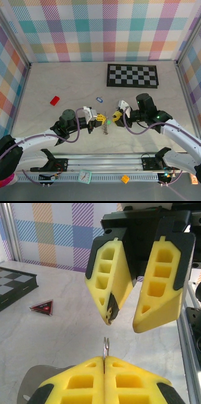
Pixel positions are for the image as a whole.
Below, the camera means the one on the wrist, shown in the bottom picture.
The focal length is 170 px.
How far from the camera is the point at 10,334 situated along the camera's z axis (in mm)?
362

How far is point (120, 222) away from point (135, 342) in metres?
0.279

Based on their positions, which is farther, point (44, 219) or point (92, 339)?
point (44, 219)

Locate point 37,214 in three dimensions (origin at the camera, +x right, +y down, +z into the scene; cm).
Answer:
(-26.2, -37.1, 68.8)

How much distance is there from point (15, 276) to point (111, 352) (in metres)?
0.385

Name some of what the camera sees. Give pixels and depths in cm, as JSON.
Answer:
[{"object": "small red triangle", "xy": [43, 307], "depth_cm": 44.1}]

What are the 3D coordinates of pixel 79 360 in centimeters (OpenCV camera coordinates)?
(-4.0, 10.9, 31.5)

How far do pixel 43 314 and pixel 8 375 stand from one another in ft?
0.575

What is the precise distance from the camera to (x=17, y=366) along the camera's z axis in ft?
0.970

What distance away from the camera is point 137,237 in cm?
14.1

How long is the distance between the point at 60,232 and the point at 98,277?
0.658 m

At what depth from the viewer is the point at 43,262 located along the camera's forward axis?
2.618 ft

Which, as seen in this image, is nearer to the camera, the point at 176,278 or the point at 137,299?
the point at 176,278

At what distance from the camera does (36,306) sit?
442 millimetres

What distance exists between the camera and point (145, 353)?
0.336 metres

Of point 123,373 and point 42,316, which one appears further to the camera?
point 42,316

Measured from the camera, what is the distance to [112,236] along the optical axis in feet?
0.437

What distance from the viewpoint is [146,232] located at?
0.443 ft
